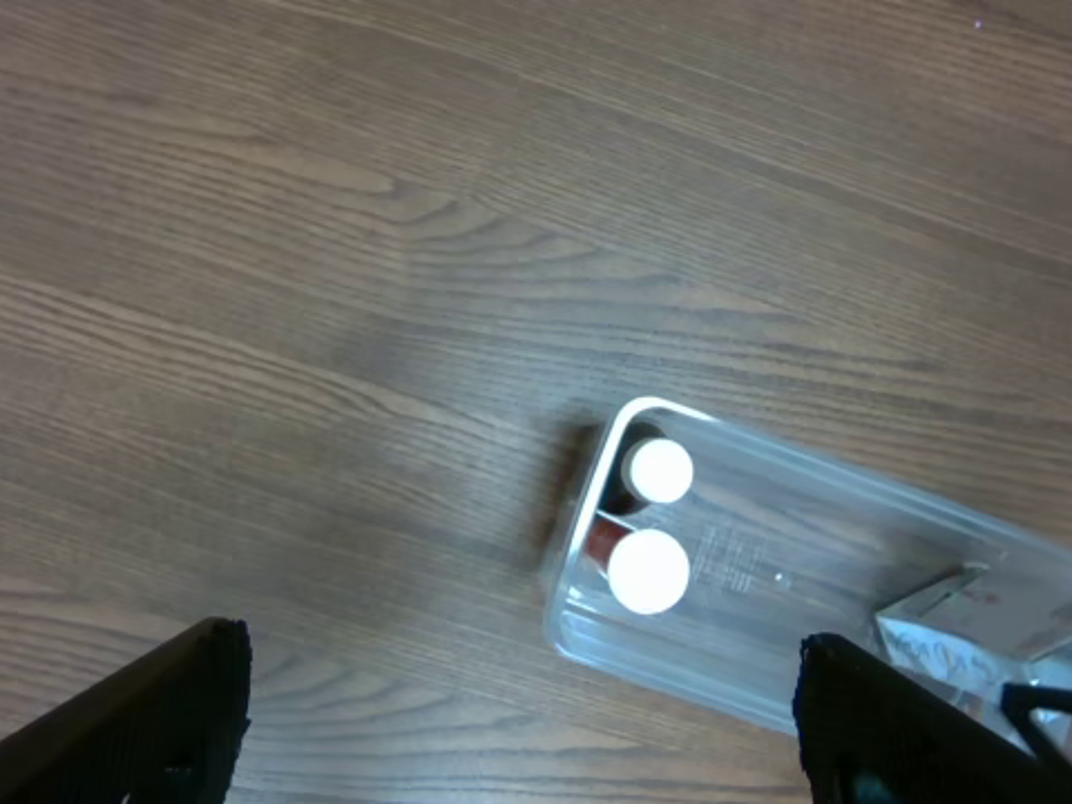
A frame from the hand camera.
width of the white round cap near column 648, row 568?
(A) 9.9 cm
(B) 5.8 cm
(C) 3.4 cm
(C) 3.4 cm
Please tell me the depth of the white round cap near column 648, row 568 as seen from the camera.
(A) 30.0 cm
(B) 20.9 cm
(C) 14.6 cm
(A) 30.0 cm
